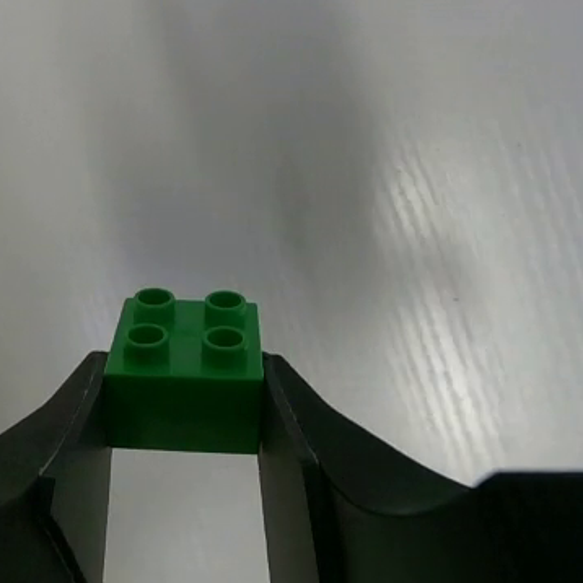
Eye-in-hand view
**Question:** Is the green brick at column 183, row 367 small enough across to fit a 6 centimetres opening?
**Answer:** yes

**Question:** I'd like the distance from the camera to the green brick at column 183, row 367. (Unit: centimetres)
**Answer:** It's roughly 12.5 centimetres from the lens.

